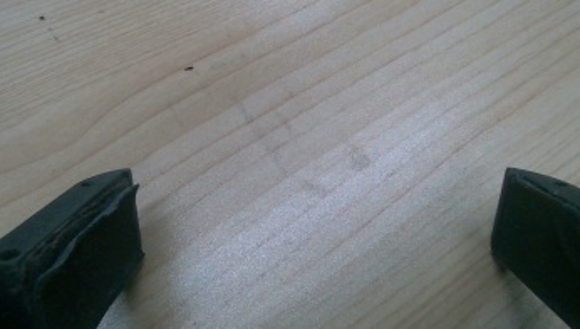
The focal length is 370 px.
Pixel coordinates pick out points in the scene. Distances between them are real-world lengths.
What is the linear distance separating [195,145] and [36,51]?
0.236 ft

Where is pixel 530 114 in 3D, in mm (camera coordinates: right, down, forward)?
(77, -16, 119)

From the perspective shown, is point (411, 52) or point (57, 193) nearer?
point (57, 193)

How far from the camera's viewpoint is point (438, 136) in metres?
0.11

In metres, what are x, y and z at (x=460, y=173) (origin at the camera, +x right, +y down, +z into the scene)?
(0.050, 0.003, 0.109)

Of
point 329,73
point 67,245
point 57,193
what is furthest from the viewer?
point 329,73

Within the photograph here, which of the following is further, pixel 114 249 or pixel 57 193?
pixel 57 193

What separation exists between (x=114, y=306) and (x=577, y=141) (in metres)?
0.14

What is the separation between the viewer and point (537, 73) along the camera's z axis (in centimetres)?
12.6

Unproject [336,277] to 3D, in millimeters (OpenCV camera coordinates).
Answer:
(12, 30, 96)

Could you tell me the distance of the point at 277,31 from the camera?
131mm

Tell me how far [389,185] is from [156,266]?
69 mm

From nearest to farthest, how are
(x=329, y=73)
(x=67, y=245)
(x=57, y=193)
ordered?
(x=67, y=245) → (x=57, y=193) → (x=329, y=73)

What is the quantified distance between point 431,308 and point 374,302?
14mm

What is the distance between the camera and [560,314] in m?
0.07

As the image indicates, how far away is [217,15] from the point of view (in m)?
0.13

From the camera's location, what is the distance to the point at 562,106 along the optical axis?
0.12 metres

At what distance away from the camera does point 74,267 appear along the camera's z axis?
6.2cm

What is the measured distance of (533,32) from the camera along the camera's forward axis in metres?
0.13

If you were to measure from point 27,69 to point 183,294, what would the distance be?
0.316 feet

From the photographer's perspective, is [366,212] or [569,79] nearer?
[366,212]

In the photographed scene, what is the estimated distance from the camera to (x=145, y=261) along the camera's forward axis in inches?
3.79
